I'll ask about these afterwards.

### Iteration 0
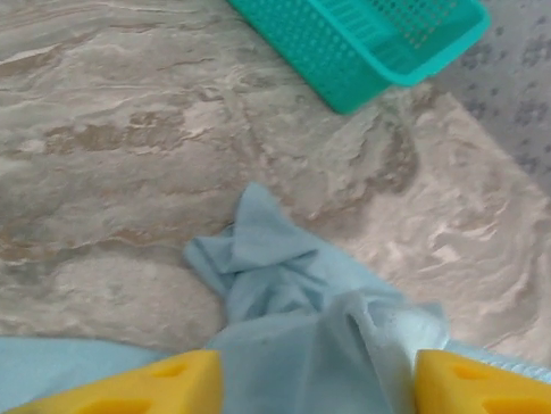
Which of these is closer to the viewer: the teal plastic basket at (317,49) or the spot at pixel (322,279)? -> spot at pixel (322,279)
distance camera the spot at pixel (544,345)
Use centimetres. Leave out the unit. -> 46.2
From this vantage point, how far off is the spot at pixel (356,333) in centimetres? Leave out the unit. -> 10.4
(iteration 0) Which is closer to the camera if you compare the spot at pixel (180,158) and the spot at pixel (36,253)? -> spot at pixel (36,253)

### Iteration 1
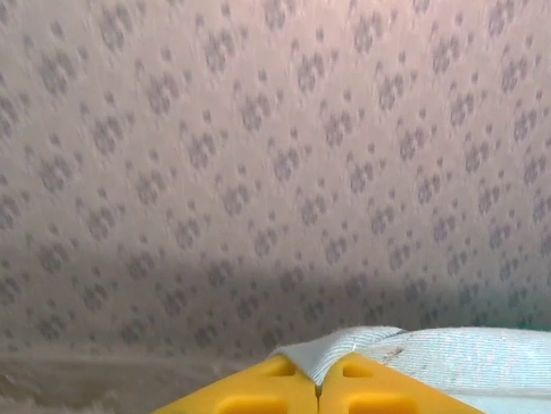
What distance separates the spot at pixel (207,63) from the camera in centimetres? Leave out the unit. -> 54.3
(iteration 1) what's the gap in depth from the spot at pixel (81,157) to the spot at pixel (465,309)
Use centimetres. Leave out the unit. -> 24.3
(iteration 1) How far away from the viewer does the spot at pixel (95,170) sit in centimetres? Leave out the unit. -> 59.0
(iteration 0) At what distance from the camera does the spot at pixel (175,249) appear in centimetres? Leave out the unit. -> 36.7
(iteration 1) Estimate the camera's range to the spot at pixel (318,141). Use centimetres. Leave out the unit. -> 61.3
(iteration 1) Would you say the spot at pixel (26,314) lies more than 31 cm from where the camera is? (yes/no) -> yes
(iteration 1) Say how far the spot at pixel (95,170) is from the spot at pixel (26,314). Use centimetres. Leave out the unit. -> 26.3
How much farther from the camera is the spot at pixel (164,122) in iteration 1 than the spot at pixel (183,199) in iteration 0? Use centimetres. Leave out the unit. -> 18.1
